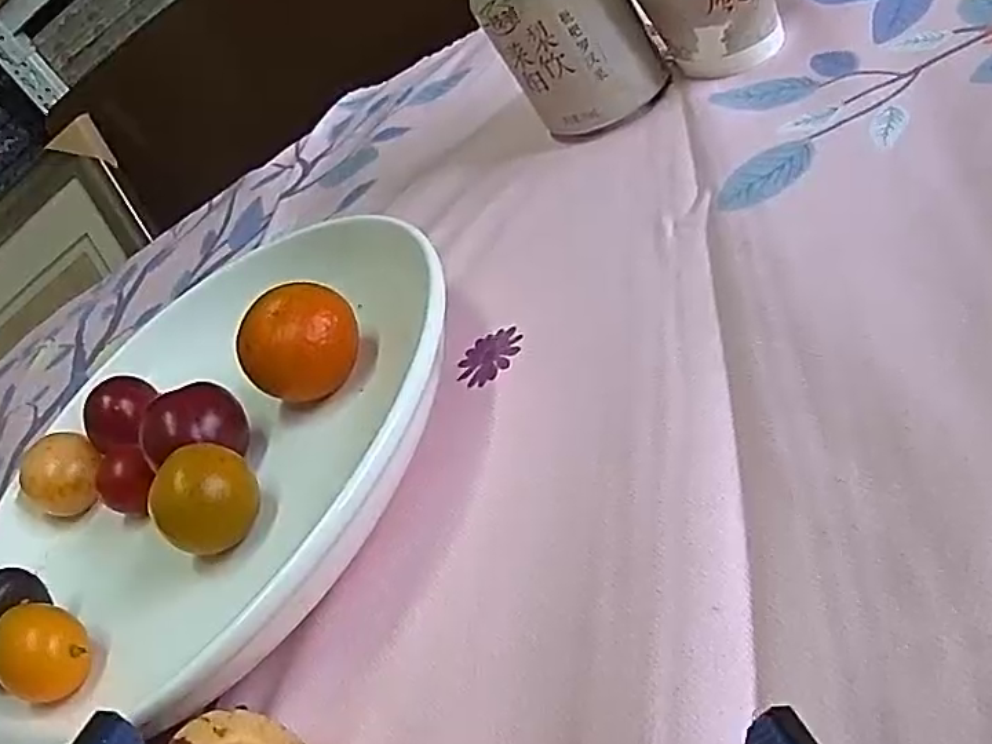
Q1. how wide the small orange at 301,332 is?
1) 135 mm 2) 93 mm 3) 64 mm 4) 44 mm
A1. 4)

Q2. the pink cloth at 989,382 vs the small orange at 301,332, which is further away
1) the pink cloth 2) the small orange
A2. 2)

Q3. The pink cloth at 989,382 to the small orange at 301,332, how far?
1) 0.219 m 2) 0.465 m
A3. 1)

